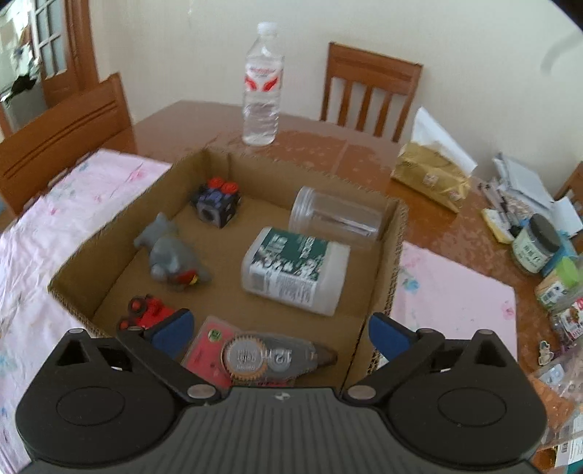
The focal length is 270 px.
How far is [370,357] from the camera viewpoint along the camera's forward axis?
153mm

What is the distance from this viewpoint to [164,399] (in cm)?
5.0

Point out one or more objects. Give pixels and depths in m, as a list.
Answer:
- correction tape [270, 356]: 0.187 m
- red card [206, 350]: 0.200 m

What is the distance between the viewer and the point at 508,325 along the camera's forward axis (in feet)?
0.80

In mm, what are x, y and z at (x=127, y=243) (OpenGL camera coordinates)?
(-160, 7, -245)

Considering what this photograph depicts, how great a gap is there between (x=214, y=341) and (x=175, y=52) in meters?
1.54

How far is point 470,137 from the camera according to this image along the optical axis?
0.91m

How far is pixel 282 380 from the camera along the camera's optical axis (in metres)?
0.18

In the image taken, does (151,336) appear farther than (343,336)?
No

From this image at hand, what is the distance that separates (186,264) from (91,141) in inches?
20.73

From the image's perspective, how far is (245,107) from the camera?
41.5 cm

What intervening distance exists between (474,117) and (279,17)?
36.80 inches

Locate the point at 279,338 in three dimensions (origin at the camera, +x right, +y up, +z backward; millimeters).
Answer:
(-3, -67, -197)

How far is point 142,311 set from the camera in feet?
0.65

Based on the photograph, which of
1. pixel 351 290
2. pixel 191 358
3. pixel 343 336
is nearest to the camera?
pixel 191 358

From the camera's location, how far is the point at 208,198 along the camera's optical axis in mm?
290

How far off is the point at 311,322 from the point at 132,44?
1.84m

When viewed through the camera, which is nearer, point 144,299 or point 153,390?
point 153,390
